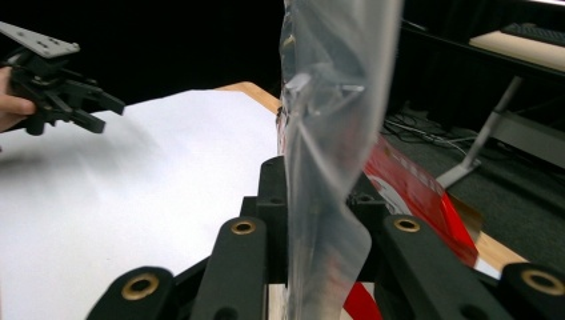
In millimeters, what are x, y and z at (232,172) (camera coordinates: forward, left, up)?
(504, 86, -22)

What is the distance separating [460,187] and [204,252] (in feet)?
5.163

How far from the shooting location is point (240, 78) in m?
1.676

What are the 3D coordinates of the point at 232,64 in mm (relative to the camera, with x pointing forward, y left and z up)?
(1590, 272, 524)

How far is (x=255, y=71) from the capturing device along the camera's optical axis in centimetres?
171.4

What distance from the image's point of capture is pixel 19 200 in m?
0.420

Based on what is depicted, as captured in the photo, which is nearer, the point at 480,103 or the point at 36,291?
the point at 36,291

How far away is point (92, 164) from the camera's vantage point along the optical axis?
490 mm

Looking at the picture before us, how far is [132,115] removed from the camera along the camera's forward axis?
2.035ft

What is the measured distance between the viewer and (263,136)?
1.954 ft

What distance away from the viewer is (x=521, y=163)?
5.773 ft

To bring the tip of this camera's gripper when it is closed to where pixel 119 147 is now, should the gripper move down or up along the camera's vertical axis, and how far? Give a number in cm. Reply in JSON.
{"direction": "up", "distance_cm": 3.0}

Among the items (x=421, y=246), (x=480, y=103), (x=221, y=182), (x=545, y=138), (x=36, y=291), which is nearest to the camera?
(x=421, y=246)

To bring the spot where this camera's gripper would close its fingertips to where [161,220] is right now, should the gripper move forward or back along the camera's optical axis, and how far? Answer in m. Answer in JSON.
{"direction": "forward", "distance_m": 0.300}

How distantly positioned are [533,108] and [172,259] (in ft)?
6.305

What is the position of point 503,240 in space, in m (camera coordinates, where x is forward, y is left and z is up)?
(1.288, -0.990, -0.361)

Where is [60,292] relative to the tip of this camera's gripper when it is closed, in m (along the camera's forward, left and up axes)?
(0.212, 0.259, -0.143)

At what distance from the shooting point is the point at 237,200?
0.453 metres

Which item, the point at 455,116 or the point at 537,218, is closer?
the point at 537,218

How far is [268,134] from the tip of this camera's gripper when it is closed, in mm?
498

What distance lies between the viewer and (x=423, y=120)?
6.832 feet

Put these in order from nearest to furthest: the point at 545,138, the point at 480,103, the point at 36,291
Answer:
the point at 36,291 → the point at 545,138 → the point at 480,103

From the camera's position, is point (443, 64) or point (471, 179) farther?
point (443, 64)

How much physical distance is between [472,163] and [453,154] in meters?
0.187

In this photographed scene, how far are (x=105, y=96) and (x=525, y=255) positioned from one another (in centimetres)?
162.5

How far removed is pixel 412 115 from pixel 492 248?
6.163ft

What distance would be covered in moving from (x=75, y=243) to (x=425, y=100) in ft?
7.316
